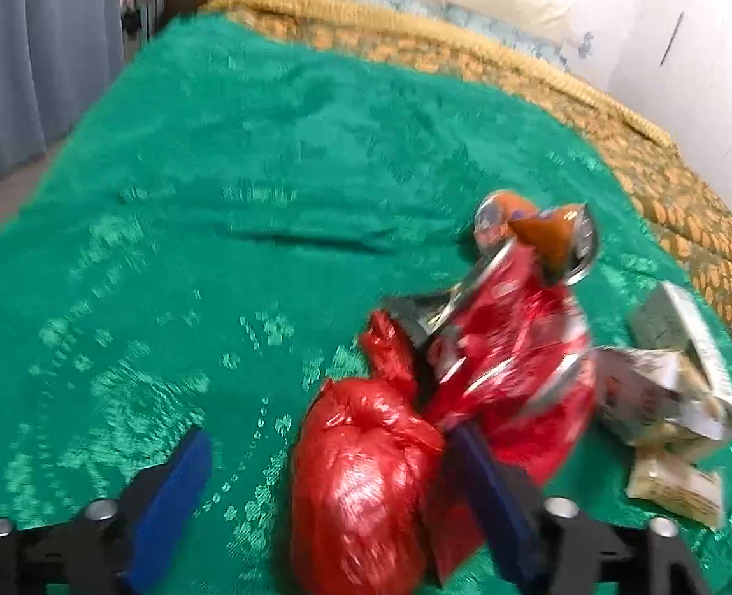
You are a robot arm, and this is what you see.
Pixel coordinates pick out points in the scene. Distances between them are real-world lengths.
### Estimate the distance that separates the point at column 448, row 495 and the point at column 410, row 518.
Close to 0.016 m.

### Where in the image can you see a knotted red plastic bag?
column 366, row 481

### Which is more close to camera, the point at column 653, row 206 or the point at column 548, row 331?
It's the point at column 548, row 331.

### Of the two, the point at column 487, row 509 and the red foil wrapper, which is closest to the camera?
Should be the point at column 487, row 509.

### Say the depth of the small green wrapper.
I can't find the small green wrapper in this picture.

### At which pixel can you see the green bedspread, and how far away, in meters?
column 207, row 175, 0.237 m

